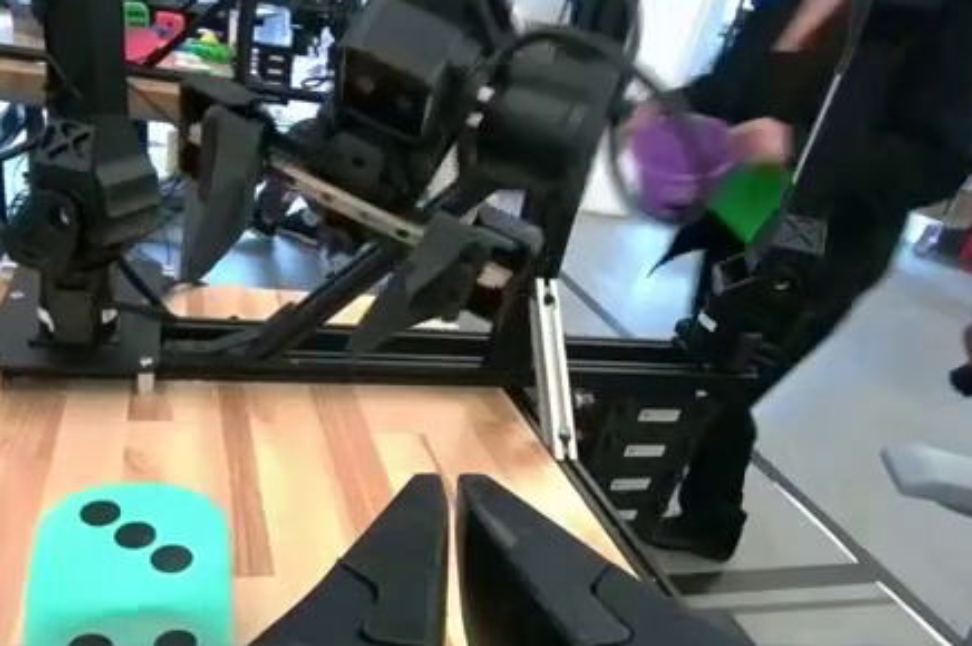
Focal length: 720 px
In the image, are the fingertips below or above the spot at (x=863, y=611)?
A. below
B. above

B.

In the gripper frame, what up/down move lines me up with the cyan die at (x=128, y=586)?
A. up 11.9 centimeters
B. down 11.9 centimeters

B.

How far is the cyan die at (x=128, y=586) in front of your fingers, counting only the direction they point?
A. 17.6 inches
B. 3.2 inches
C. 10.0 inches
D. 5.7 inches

D.

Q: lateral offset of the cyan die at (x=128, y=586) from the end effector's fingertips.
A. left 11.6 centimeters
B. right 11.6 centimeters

A.

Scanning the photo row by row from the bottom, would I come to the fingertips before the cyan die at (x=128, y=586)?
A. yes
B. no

B.

